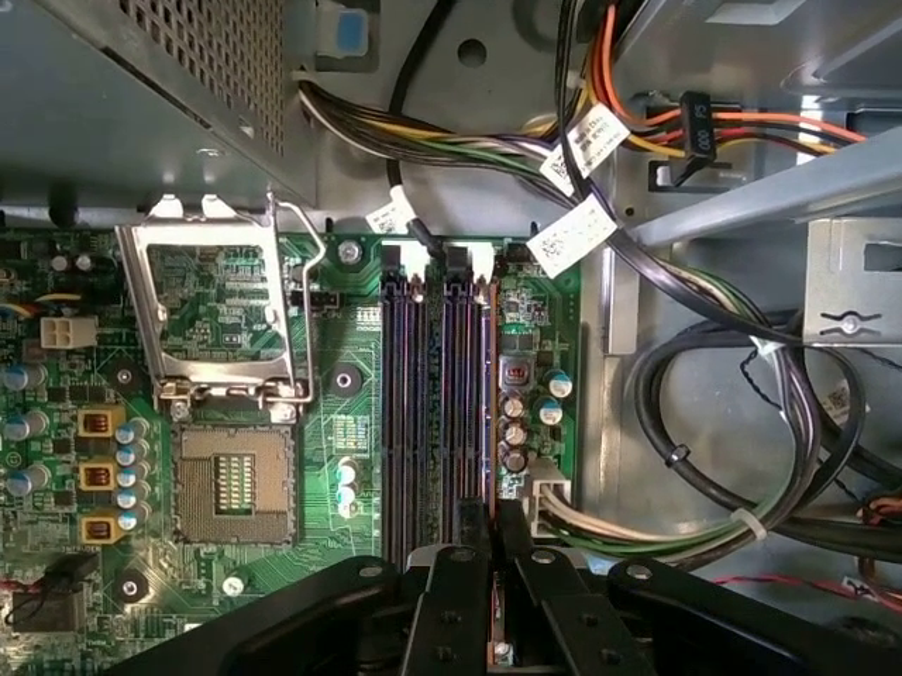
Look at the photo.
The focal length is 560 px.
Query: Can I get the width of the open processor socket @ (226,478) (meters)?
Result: 0.039
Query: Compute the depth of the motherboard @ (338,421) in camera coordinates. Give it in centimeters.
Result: 19.2
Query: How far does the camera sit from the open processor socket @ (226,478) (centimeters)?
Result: 19.1
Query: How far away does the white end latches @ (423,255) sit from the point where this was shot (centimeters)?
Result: 17.2
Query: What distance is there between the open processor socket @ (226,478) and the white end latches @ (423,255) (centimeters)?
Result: 10.3
